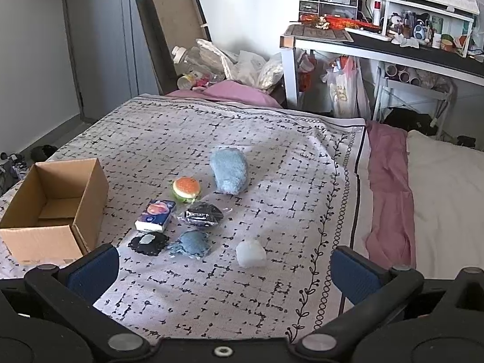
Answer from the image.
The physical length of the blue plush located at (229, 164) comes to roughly 0.091 m.
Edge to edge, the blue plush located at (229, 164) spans 0.065 m.
